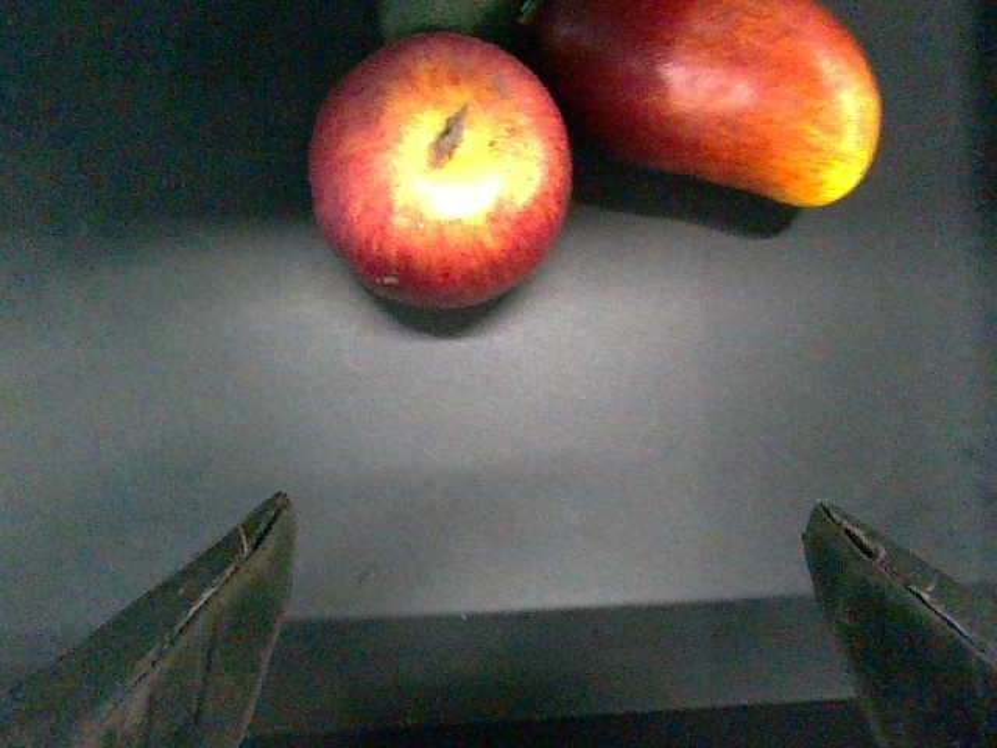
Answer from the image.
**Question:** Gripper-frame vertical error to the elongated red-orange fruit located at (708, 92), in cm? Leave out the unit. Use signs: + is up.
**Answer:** 5.2

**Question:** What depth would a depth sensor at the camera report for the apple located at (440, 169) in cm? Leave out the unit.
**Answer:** 15.7

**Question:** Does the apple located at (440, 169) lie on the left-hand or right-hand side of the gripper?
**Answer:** left

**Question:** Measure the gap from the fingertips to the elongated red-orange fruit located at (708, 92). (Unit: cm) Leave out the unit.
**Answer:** 14.6

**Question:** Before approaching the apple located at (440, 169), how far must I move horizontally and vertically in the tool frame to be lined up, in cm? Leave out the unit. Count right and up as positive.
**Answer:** (-2.3, 3.8)

